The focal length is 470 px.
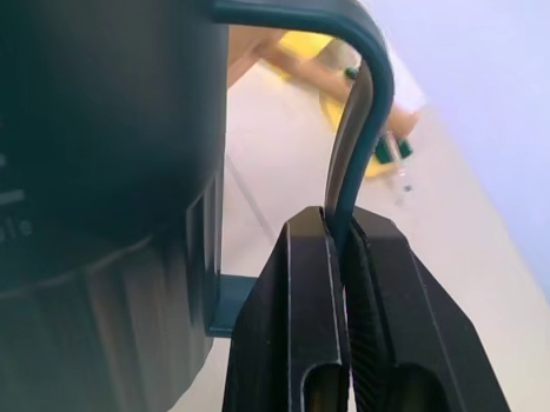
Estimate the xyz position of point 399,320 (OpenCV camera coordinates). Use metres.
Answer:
(0.017, 0.016, 0.064)

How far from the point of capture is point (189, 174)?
0.079 meters

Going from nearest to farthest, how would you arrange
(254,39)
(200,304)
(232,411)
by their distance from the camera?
(232,411) < (200,304) < (254,39)

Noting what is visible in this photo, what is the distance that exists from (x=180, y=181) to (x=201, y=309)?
0.126 ft

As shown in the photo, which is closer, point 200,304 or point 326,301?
point 326,301

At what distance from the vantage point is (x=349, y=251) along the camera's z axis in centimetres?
8.2

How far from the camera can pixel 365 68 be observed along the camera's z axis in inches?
2.79

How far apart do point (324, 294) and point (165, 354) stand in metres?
0.049

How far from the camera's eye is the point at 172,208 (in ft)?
0.258

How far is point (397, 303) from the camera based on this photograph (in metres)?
0.066

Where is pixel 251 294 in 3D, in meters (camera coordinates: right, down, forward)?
(-0.004, 0.014, 0.072)

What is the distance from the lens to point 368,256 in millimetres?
75

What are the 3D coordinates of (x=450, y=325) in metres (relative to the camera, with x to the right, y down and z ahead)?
(0.024, 0.017, 0.065)

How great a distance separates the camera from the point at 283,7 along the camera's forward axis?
65 mm

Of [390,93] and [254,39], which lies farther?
[254,39]

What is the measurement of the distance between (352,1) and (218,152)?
0.123 ft

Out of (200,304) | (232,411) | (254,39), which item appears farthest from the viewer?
(254,39)

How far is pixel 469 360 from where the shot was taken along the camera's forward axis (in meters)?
0.062

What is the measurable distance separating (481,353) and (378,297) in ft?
0.051

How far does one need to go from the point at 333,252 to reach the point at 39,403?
0.064 meters

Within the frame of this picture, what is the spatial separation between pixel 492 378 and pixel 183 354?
2.71 inches

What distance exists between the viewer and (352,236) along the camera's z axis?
0.271 ft

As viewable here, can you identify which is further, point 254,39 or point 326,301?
point 254,39
